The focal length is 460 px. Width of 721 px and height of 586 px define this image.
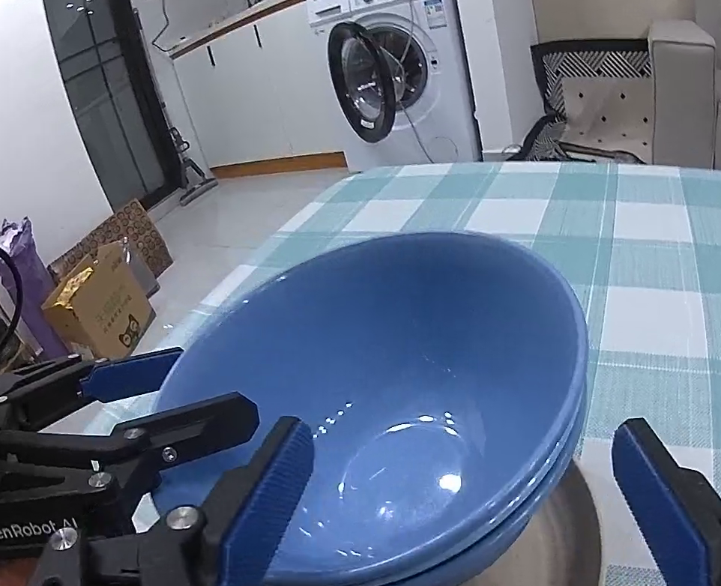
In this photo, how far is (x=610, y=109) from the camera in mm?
1691

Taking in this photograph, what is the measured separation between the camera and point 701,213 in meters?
0.35

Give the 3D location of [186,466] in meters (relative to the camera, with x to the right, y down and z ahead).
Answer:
(-0.069, 0.063, 0.157)

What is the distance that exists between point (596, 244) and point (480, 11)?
1332 millimetres

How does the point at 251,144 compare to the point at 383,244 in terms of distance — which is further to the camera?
the point at 251,144

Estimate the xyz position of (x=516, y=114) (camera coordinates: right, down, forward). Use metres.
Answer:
(0.557, -0.680, 1.563)

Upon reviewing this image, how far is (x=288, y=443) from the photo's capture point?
104mm

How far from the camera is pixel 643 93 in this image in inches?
61.08

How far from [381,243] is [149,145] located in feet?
8.82

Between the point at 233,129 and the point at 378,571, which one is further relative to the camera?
the point at 233,129

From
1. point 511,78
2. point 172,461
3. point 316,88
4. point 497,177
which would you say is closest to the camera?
point 172,461

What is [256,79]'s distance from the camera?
211.0 cm

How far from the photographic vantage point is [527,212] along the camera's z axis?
44.1cm

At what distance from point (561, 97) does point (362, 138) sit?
0.92 m

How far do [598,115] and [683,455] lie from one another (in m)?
1.99

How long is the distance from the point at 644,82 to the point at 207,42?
2.17 meters

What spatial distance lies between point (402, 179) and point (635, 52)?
1.60 metres

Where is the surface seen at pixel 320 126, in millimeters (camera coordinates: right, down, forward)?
(-214, -781, 2078)

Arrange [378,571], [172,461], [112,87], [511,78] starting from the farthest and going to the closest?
1. [112,87]
2. [511,78]
3. [172,461]
4. [378,571]

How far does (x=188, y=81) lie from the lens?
238.4 cm

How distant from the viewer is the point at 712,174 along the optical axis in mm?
403

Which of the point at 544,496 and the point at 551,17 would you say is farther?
the point at 551,17

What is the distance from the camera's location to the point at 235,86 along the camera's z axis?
2.21m
